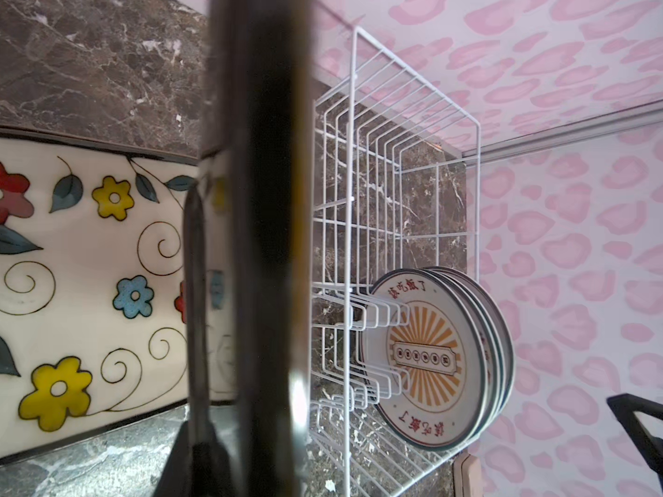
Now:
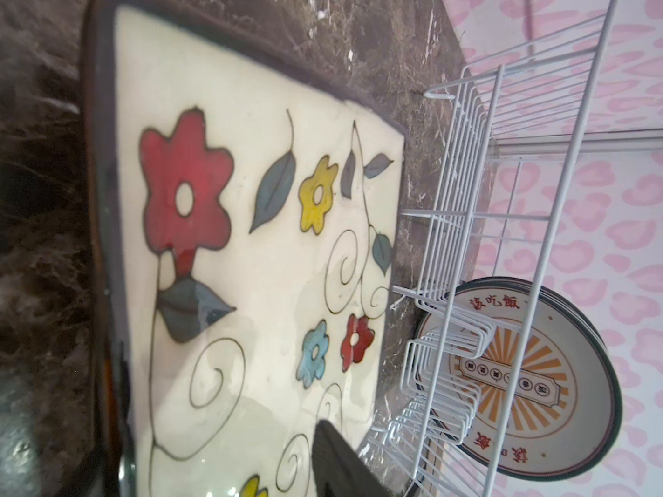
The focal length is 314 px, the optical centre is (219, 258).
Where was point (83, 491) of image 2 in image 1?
on the gripper
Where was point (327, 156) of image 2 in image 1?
[110, 176]
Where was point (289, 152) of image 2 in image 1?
[71, 175]
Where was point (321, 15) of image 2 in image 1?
[140, 101]
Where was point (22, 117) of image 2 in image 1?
out of view
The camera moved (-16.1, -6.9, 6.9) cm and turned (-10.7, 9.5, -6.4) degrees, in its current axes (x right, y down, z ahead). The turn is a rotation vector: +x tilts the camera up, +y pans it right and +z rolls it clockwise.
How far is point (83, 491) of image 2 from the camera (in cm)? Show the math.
Match in image 1: it moves with the camera, so can't triangulate
Estimated depth ~ 6.6 cm
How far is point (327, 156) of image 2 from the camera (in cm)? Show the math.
Match in image 1: (110, 176)
Lens distortion: small
Without the rotation = (110, 176) rotated by (10.7, -9.5, 6.4) degrees = (51, 83)
Parallax in x = 51 - 327 = -276 px
Pixels from centre = 51 - 219 = -168 px
Depth = (focal length * move right - pixels from centre * move ahead) / parallax = (314 * (-16.1) - (-168) * 6.9) / (-276) = (-5055.4 - (-1159.2)) / (-276) = -3896.2 / (-276) = 14.1 cm
